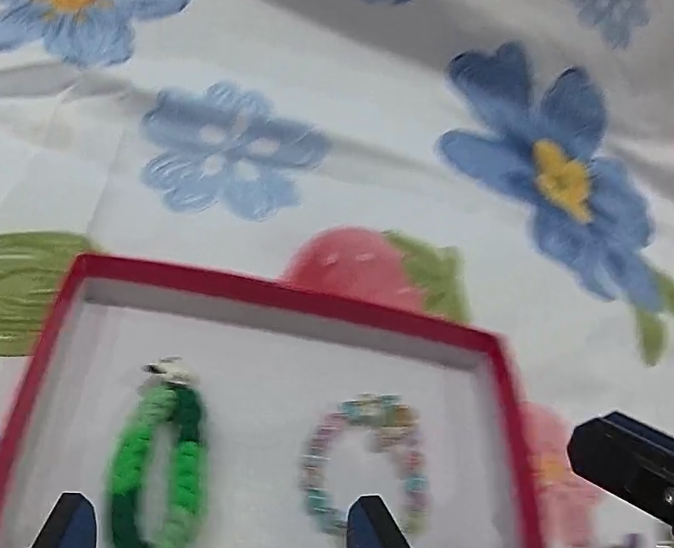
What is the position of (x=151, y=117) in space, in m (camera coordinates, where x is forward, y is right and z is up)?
(0.290, -0.105, 0.097)

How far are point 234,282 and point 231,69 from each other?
0.575ft

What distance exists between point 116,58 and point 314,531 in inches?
11.39

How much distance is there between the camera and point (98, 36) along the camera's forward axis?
28.9cm

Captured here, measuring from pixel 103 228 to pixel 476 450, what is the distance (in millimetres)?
213

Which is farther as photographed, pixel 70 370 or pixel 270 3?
pixel 270 3

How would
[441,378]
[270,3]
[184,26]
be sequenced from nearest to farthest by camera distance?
[441,378]
[184,26]
[270,3]

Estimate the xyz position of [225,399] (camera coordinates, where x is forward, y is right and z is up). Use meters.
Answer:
(0.208, -0.045, -0.052)

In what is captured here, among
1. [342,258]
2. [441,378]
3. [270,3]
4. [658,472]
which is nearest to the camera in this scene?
[658,472]

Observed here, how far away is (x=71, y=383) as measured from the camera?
0.601 feet

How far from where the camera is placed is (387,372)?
0.818 ft

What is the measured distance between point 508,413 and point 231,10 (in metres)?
0.309

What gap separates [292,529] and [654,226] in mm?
524

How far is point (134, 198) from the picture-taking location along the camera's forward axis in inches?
10.46

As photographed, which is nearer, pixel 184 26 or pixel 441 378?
pixel 441 378

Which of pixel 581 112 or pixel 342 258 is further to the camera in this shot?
pixel 581 112

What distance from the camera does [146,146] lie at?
11.29 inches

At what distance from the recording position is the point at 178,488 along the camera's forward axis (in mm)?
165

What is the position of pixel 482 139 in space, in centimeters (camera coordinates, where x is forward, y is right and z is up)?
(42.1, 12.5, 11.4)

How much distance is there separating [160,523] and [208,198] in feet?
0.605

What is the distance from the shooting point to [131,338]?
0.209 m

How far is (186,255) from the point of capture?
0.258 m

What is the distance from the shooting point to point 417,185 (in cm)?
34.3
